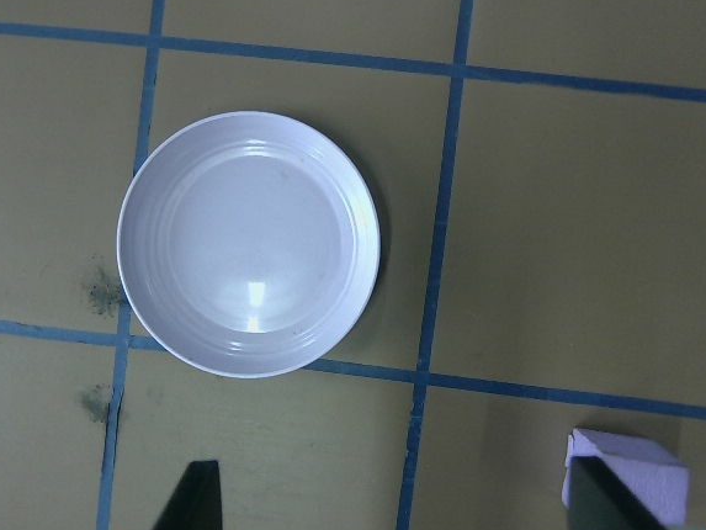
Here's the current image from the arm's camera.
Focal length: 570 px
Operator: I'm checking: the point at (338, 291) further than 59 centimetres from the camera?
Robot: no
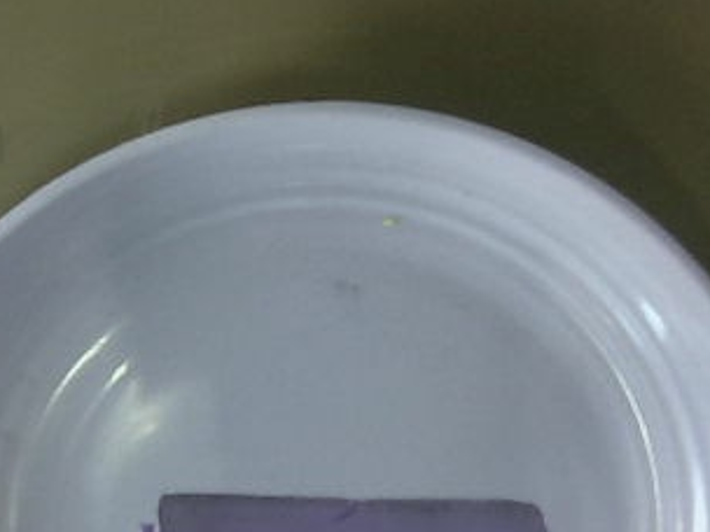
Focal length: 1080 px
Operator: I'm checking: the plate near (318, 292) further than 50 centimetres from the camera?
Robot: no
